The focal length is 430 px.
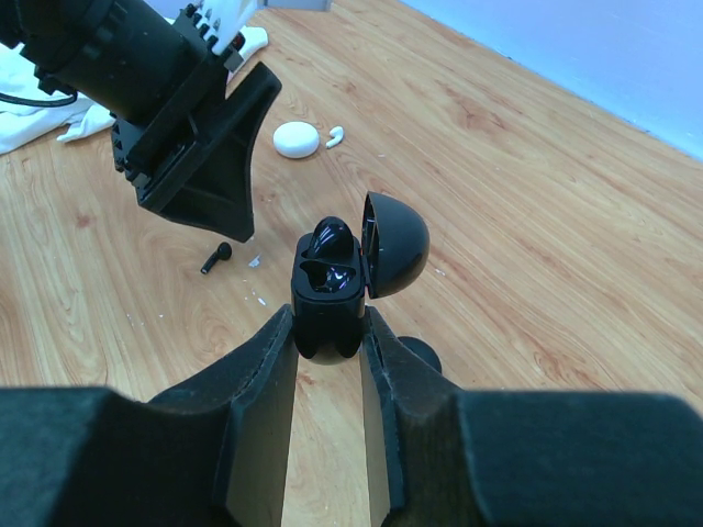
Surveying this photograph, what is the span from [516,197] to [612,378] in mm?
194

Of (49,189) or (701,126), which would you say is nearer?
(49,189)

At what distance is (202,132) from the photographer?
222mm

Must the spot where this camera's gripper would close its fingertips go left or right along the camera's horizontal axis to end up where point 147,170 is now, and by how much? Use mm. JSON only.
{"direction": "left", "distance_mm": 101}

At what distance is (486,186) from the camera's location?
17.34 inches

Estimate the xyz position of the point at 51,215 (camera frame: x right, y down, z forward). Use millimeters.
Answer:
(-281, -42, 400)

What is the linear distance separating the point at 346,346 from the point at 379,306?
22.3 centimetres

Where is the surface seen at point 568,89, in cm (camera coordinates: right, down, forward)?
(31.0, -24.1, 59.6)

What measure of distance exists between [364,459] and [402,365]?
0.674ft

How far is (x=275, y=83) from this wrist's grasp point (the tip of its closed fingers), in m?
0.132

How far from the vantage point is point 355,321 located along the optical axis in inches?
4.70

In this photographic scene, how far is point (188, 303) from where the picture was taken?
34.2 cm

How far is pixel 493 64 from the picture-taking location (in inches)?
23.90

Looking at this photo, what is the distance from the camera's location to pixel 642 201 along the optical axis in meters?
0.431

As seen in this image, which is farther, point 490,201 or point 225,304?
point 490,201

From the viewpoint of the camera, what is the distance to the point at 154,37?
0.682 feet

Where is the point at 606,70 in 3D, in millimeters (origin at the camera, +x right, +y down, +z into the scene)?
(333, -245, 545)

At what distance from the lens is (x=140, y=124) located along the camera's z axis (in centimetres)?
22.5

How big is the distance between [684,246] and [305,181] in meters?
0.366

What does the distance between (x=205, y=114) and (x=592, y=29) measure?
54.1 centimetres

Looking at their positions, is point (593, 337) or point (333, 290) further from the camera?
point (593, 337)

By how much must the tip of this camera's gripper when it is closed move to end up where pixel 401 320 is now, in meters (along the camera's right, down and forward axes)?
(0.048, 0.027, 0.188)

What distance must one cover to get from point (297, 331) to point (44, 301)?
12.41 inches

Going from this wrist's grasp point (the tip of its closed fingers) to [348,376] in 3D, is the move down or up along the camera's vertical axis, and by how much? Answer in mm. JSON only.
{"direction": "down", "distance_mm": 63}

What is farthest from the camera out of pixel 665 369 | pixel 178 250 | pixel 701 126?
pixel 701 126

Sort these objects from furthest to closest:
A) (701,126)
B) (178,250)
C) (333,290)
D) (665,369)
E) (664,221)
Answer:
1. (701,126)
2. (664,221)
3. (178,250)
4. (665,369)
5. (333,290)

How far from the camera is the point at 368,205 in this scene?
0.418 ft
